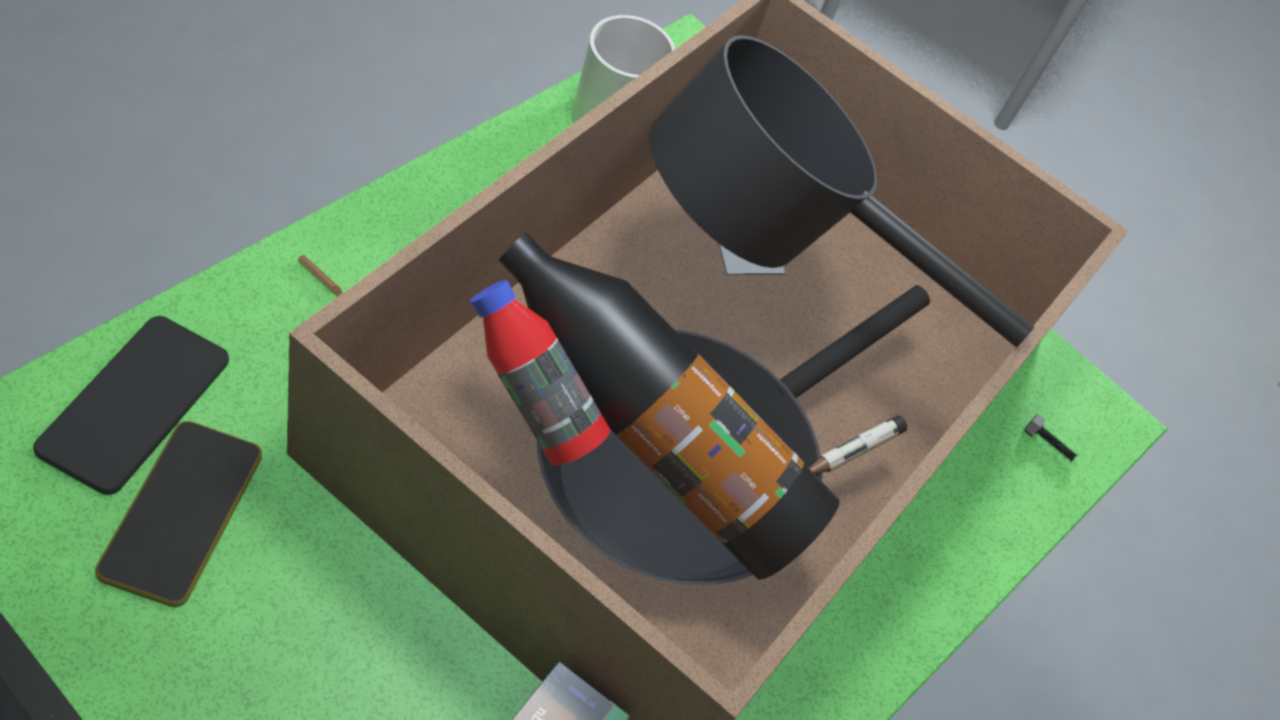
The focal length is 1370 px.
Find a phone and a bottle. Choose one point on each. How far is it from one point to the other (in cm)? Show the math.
Phone: at (131, 405), depth ≈ 107.6 cm
Bottle: at (677, 412), depth ≈ 100.0 cm
Difference in the image plane ≈ 42.6 cm
Depth difference = 107.6 - 100.0 = 7.6 cm
Total distance = sqrt(difference in the image plane^2 + depth difference^2) = sqrt(42.6^2 + 7.6^2) = 43.3 cm
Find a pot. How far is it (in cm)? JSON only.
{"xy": [775, 190], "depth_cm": 105.7}
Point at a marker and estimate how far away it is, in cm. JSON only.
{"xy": [860, 445], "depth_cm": 113.6}
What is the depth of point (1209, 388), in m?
2.267
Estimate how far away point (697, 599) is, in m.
1.096
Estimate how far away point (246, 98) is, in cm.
216.1
